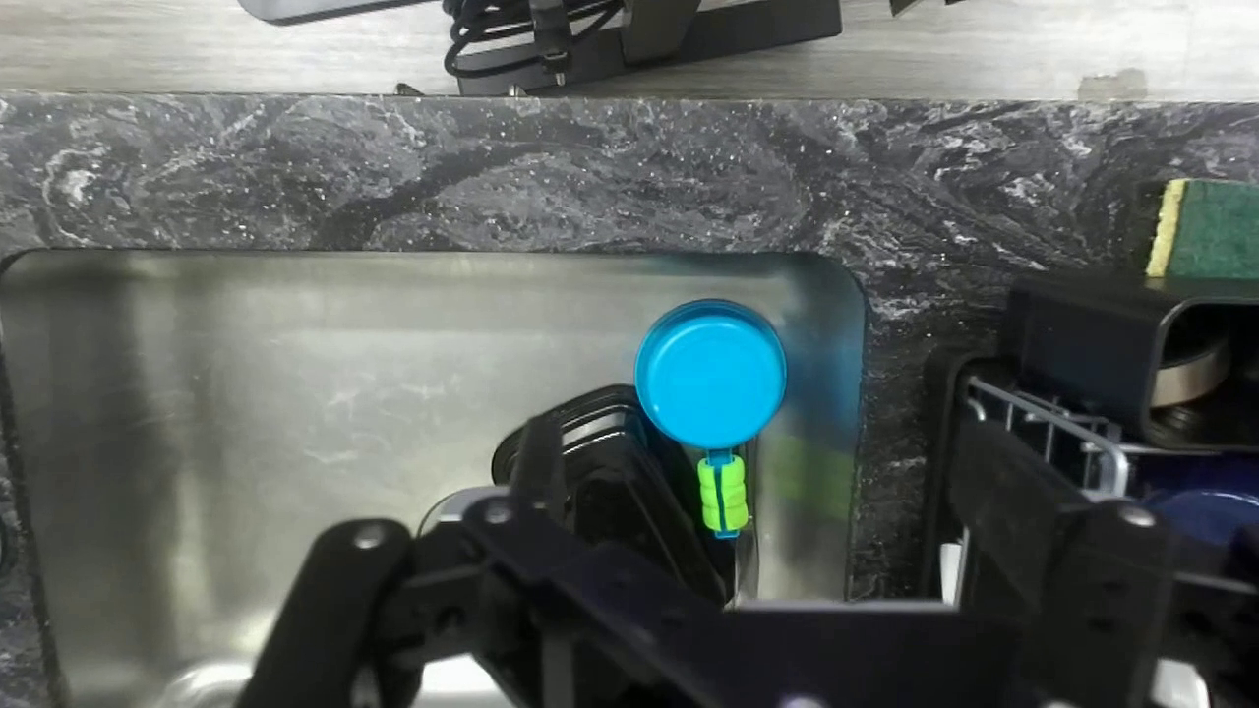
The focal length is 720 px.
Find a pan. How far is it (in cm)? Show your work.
Position in the image: (710, 379)
Endpoints: (637, 395), (760, 429)
Apparent size = sqrt((760 - 637)**2 + (429 - 395)**2) = 128 px
True size ~ 9.7 cm
Depth = focal length * true size / apparent size = 720 * 9.7 / 128 = 54.6 cm
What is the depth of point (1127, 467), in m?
0.284
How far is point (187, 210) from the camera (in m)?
0.421
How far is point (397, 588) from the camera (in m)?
0.101
